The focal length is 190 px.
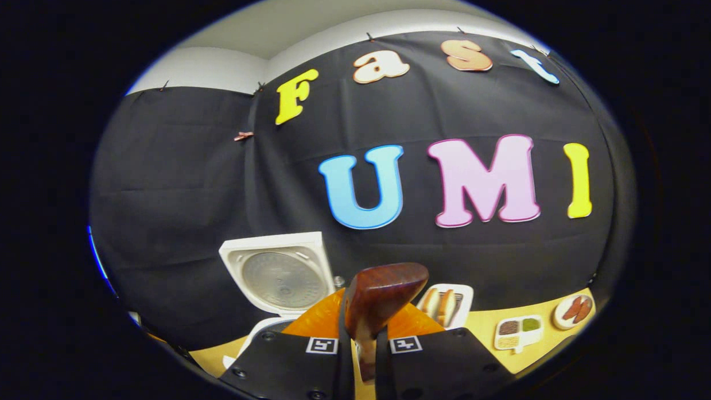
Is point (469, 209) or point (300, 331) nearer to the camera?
point (300, 331)

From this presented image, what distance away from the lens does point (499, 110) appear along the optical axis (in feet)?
1.311

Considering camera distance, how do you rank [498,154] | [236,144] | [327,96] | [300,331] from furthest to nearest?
[236,144]
[327,96]
[498,154]
[300,331]

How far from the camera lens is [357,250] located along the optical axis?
2.263ft

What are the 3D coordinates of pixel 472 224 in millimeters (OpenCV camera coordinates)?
(368, 83, 491)

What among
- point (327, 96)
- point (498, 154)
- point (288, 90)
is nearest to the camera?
point (498, 154)

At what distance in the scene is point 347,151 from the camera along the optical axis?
0.668m

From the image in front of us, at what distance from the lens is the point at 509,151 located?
0.406m

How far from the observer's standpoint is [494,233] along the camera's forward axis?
0.451 metres

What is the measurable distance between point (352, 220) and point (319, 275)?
35.8 centimetres

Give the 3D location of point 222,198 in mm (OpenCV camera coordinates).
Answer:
(-798, -20, 898)

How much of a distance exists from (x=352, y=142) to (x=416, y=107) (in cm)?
27.7

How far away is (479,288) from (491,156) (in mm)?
512

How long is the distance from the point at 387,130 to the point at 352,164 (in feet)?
0.623

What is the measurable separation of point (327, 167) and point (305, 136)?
20.1 centimetres

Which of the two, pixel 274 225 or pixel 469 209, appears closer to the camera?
pixel 469 209

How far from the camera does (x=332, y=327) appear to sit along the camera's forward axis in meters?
0.078

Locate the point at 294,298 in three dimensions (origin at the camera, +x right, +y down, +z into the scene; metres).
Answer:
(-0.149, 0.268, 0.367)

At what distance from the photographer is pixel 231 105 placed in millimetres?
839

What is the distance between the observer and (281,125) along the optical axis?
31.60 inches

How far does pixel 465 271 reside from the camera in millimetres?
498

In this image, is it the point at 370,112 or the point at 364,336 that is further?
the point at 370,112

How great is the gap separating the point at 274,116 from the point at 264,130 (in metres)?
0.100
